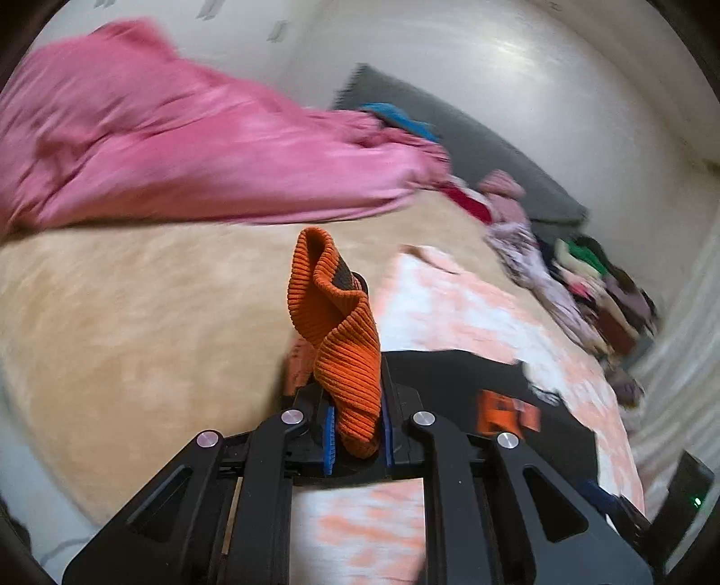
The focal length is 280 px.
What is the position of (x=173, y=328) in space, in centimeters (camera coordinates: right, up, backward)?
(-16.7, -3.0, -21.1)

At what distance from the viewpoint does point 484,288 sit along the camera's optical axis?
0.652 meters

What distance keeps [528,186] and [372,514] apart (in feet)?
7.270

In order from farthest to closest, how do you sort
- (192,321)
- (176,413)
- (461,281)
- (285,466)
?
(461,281) > (192,321) > (176,413) > (285,466)

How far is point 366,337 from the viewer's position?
0.303ft

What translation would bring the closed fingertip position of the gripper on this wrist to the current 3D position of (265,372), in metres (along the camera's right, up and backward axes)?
(-0.081, -0.033, -0.098)

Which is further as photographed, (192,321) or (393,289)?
(393,289)

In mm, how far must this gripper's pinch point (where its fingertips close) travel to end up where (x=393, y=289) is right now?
311

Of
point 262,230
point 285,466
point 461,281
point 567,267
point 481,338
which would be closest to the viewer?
point 285,466

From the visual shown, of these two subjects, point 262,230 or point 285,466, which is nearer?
point 285,466

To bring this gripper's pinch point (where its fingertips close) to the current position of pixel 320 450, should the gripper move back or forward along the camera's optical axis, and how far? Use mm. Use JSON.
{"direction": "back", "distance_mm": 64}

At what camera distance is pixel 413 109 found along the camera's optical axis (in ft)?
5.585

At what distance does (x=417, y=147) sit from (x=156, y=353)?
4.803 feet

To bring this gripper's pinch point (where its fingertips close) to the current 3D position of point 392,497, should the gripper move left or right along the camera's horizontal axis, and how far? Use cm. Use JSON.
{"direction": "right", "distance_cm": 2.9}

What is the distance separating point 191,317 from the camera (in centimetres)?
23.0

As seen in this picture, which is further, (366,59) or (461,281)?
(366,59)

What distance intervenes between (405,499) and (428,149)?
159.0 cm

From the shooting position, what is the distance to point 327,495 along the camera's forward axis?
16.4cm

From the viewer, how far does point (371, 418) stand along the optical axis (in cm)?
8.1

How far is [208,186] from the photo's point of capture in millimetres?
317

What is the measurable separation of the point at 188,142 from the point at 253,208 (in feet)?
0.489

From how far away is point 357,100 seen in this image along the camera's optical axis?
68.79 inches

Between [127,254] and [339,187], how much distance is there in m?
0.407

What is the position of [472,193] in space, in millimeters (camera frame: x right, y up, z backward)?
(755, 672, -1612)

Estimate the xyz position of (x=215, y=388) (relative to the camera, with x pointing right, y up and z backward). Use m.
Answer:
(-0.113, -0.074, -0.191)

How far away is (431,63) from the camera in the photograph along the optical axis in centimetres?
159.5

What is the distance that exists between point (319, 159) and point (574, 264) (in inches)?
73.55
